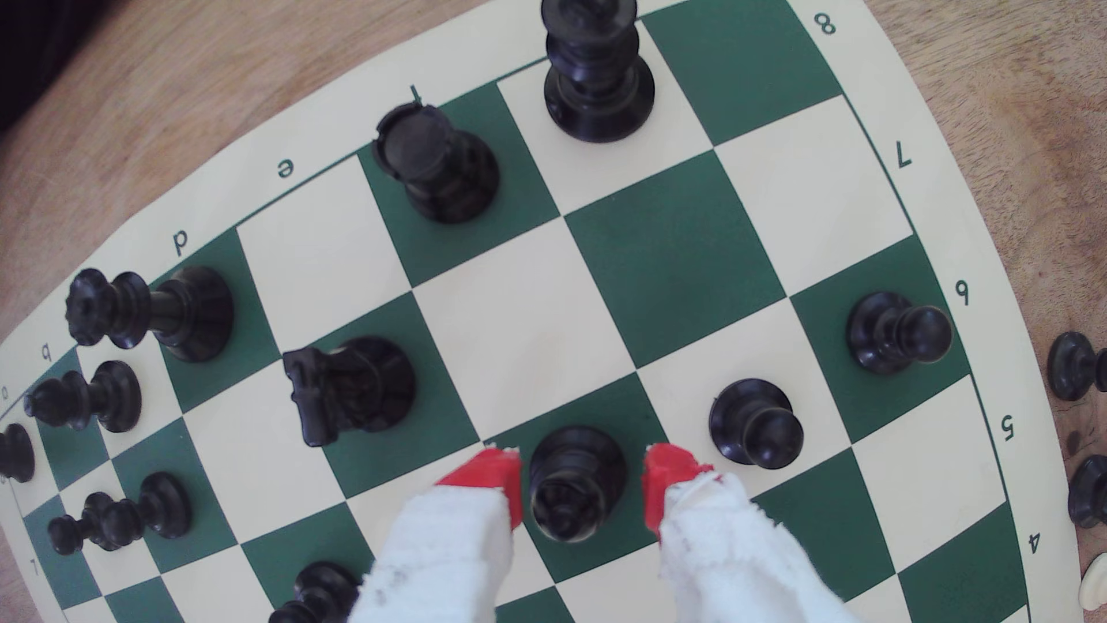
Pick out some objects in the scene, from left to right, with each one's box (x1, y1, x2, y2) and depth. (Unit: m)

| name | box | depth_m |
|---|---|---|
| green and white chessboard | [0, 0, 1081, 623] | 0.149 |
| black chess pawn | [24, 361, 141, 433] | 0.148 |
| black chess rook | [47, 472, 192, 556] | 0.147 |
| black chess pawn | [47, 492, 119, 556] | 0.132 |
| black chess pawn | [66, 267, 234, 362] | 0.143 |
| black chess pawn | [102, 472, 192, 546] | 0.147 |
| black chess pawn | [283, 336, 416, 446] | 0.136 |
| black chess pawn | [372, 102, 499, 224] | 0.135 |
| black chess pawn | [529, 426, 627, 543] | 0.121 |
| black chess pawn | [541, 0, 655, 143] | 0.134 |
| black chess pawn | [709, 378, 804, 470] | 0.124 |
| black chess pawn | [846, 292, 953, 374] | 0.137 |
| black chess pawn | [1047, 332, 1107, 401] | 0.137 |

